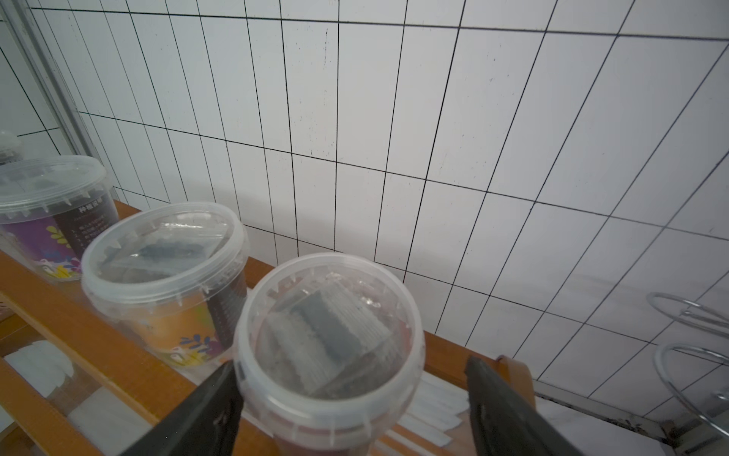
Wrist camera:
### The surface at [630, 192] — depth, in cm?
I'd say 28 cm.

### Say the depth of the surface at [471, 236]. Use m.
0.37 m, roughly.

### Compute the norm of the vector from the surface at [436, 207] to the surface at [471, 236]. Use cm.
Close to 6 cm.

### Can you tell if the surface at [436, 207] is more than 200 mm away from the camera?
yep

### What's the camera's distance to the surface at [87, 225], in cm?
Roughly 18 cm.

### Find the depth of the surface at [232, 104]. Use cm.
The camera is 40 cm from the surface at [232, 104].

